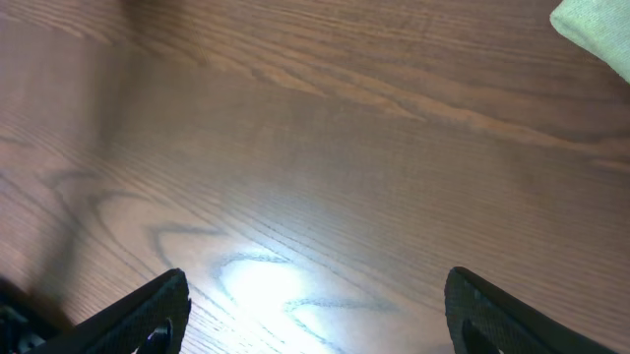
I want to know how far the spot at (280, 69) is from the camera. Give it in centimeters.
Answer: around 37 cm
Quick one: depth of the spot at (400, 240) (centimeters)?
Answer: around 31 cm
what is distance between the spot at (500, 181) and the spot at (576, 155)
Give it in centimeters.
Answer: around 6 cm
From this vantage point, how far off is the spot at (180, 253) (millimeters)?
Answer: around 378 mm
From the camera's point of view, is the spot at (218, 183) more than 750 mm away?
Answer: nope
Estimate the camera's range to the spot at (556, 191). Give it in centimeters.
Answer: around 27 cm
